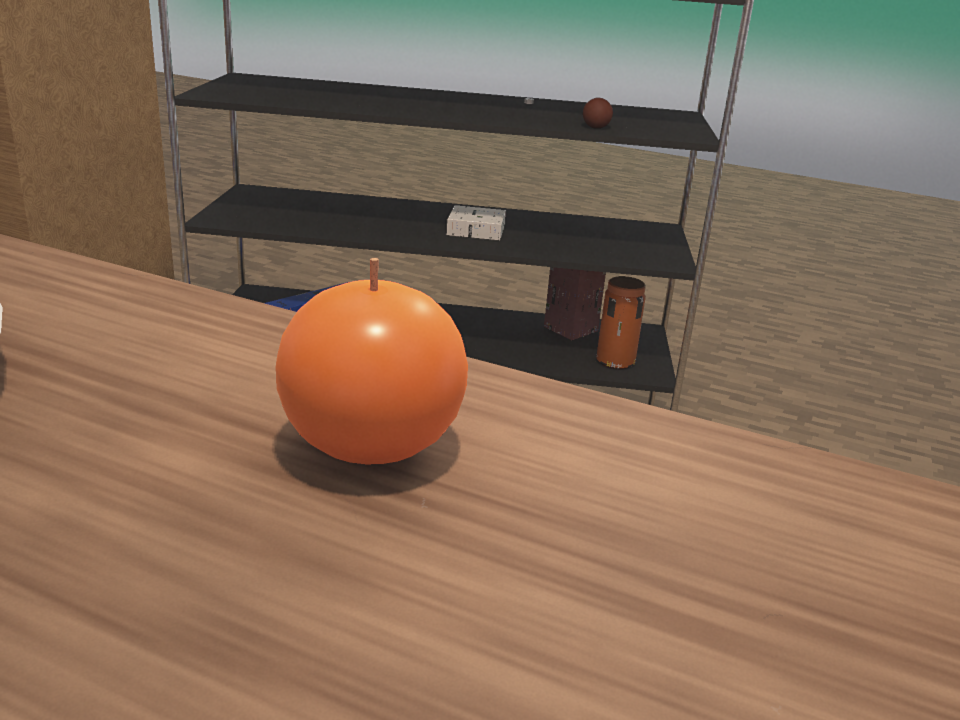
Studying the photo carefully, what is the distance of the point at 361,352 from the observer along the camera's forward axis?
0.26 m

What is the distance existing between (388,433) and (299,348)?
3.7cm

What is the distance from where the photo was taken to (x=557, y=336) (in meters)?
1.56

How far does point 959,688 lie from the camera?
22.3 cm

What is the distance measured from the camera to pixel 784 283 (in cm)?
300.6

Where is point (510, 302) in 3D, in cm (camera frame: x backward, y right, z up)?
(-270.3, 9.2, 17.3)

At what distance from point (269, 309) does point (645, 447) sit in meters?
0.18

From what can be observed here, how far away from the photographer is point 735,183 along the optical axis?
4.17 m

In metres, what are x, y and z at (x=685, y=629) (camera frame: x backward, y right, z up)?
(-0.235, 0.054, -0.071)

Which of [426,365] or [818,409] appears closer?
[426,365]

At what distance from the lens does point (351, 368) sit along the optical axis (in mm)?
263

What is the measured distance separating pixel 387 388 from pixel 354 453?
2.6 centimetres

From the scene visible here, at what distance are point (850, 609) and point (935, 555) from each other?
0.145 ft

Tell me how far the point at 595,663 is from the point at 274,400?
0.16 m

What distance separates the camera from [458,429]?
1.047 ft

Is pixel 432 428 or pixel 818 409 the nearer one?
pixel 432 428

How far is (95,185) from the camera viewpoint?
179.3 cm

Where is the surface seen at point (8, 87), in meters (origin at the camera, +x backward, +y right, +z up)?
(-1.566, -0.822, 0.475)

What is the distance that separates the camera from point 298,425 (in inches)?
10.94

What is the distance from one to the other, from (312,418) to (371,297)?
41 mm

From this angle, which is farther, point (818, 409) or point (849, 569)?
point (818, 409)
